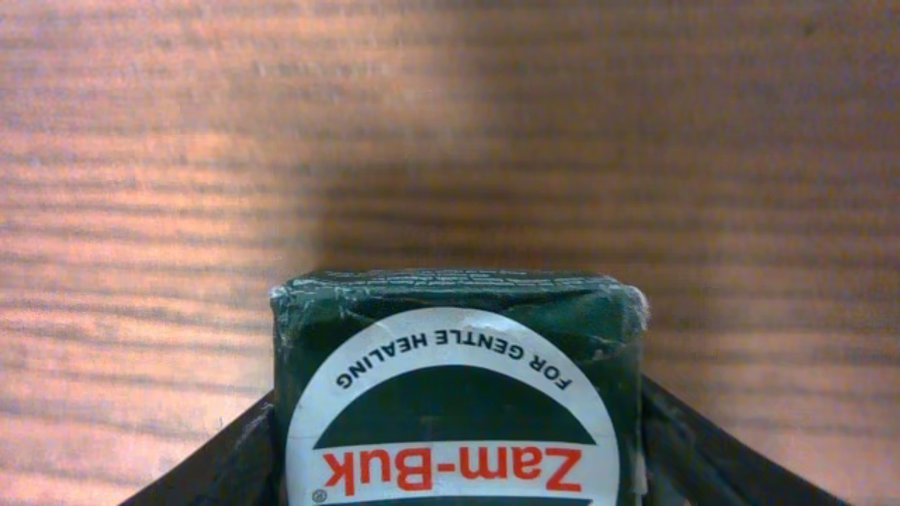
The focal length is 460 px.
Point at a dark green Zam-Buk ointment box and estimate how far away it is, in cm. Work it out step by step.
Location: (457, 374)
Edge pixels: (276, 387), (639, 387)
Span in pixels = 639 - 276 = 363 px
Physical span: about 6.0 cm
Depth = focal length * physical span / span in pixels = 460 * 6.0 / 363 = 7.6 cm
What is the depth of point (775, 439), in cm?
9.6
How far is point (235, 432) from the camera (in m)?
0.073
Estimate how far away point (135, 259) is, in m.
0.104
